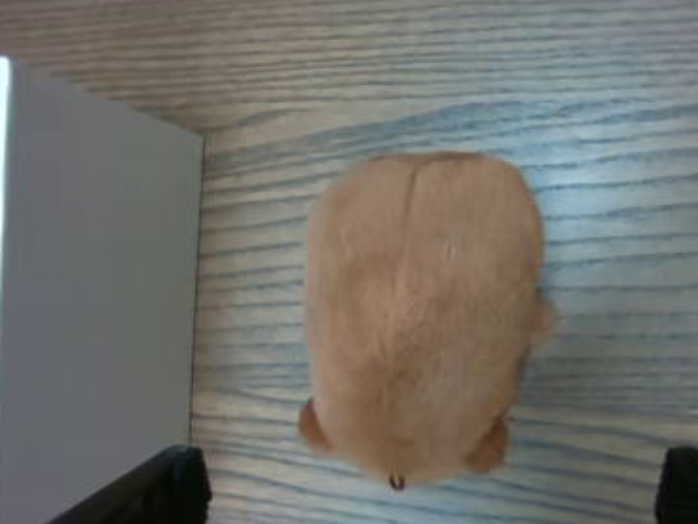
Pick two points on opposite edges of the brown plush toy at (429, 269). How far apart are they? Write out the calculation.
Real span ≈ 9.6 cm
Opposite edges: (421, 480), (434, 154)
Span in the image = √((434 - 421)² + (480 - 154)²) = 326 px
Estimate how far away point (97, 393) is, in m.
0.21
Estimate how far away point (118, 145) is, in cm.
21.3
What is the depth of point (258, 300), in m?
0.26
